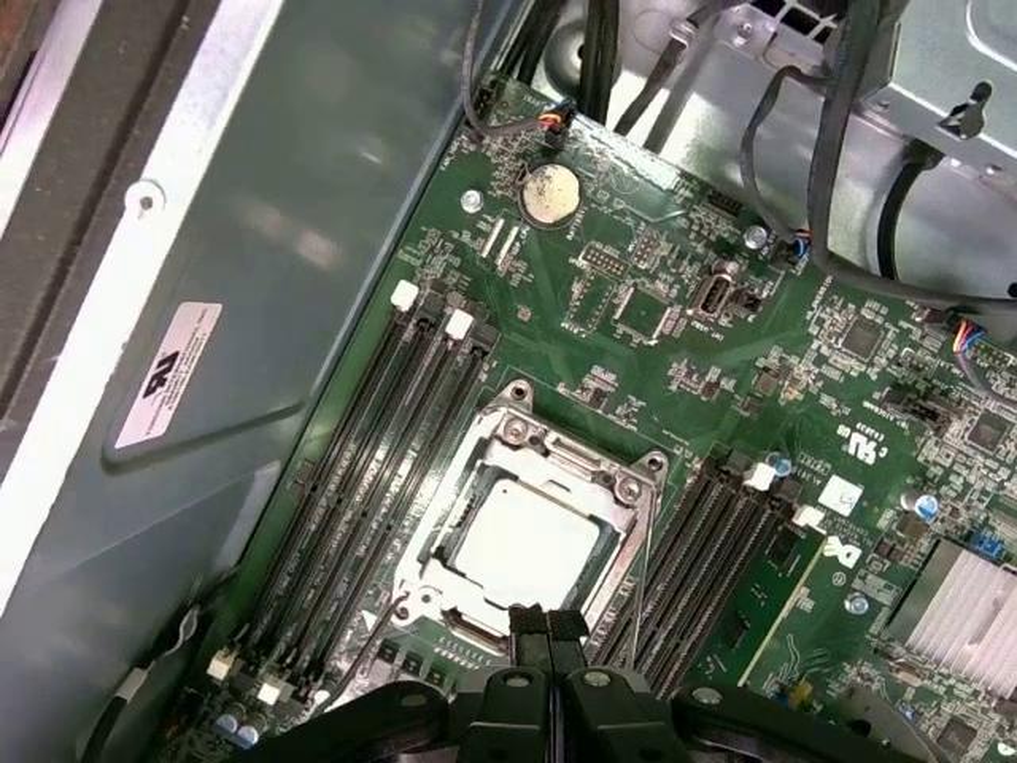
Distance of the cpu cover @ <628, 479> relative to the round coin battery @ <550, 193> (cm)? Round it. Around 10 cm.
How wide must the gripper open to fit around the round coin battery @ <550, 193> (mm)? Around 20 mm.
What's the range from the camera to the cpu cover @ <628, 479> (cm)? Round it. Around 22 cm.
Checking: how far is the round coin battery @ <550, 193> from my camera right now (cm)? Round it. Around 22 cm.
